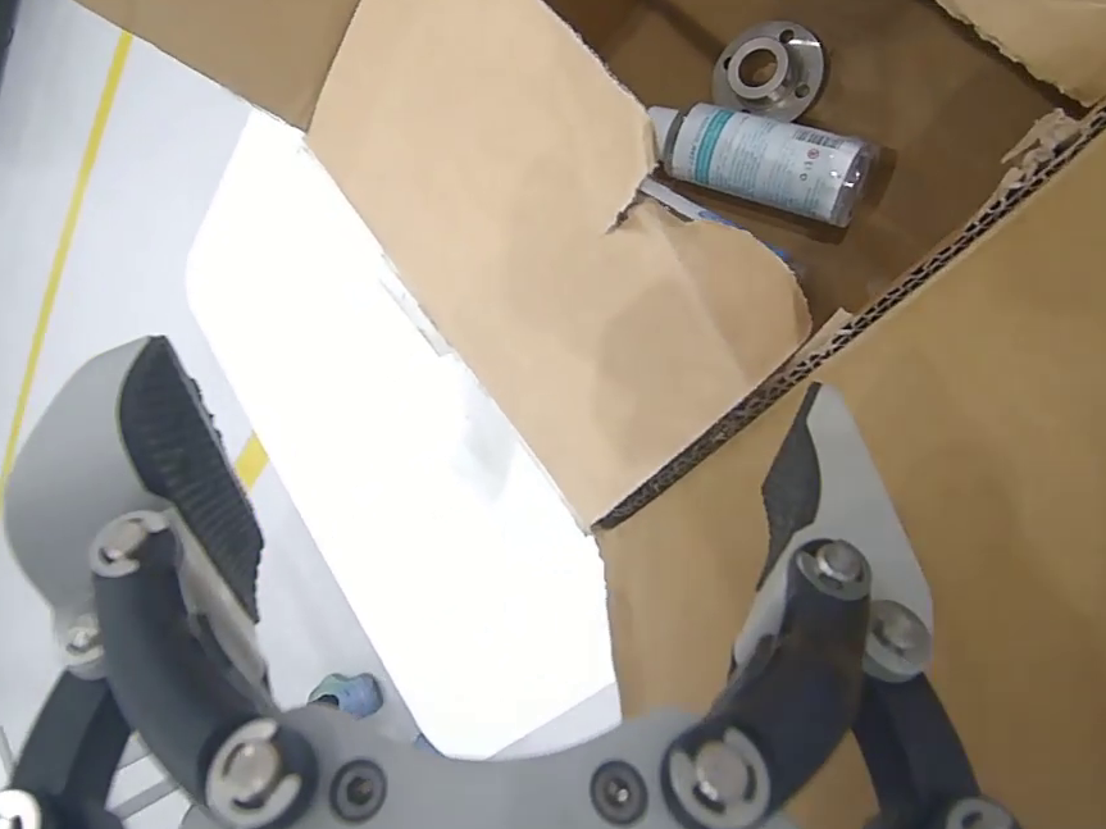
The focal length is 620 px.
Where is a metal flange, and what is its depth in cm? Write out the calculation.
Position in the image: (772, 64)
Endpoints: (718, 56), (824, 79)
Apparent size = √((824 − 718)² + (79 − 56)²) = 108 px
True size ≈ 5.5 cm
Depth = focal length × true size ÷ apparent size = 620 × 5.5 ÷ 108 = 31.6 cm
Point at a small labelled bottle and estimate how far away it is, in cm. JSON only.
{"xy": [767, 162], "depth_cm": 28.9}
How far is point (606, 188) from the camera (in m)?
0.203
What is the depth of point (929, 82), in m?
0.276
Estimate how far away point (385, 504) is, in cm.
52.1
